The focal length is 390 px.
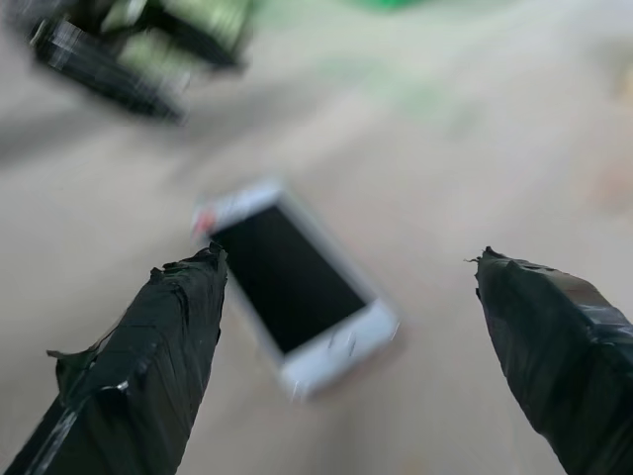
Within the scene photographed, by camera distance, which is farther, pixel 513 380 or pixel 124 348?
pixel 513 380

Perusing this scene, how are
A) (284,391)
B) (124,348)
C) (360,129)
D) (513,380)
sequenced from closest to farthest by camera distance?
(124,348) → (513,380) → (284,391) → (360,129)

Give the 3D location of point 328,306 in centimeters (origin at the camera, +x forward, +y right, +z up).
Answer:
(18.3, 0.8, -3.2)

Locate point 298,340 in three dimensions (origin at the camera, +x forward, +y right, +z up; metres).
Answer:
(0.171, -0.006, -0.045)

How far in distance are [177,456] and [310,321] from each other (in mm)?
110

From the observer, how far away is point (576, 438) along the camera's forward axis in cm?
6.5

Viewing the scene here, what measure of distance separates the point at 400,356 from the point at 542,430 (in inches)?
3.88

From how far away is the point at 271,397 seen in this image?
0.162 metres

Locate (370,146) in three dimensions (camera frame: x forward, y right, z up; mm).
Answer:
(271, 40, 63)

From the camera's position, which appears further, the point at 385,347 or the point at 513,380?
the point at 385,347

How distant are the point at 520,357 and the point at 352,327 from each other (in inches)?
3.90

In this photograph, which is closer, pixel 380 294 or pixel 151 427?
pixel 151 427

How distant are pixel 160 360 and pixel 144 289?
1.6 centimetres

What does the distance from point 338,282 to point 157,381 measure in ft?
0.440

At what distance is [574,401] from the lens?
2.57 inches

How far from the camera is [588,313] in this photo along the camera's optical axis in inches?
2.54

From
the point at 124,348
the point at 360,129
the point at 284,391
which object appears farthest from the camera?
the point at 360,129

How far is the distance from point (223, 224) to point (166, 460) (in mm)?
161

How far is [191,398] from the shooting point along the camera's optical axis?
3.01 inches

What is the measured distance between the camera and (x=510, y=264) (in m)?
0.086

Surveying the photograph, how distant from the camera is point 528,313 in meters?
0.076

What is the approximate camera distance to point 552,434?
0.071m

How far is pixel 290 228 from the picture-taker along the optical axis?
21.6 centimetres
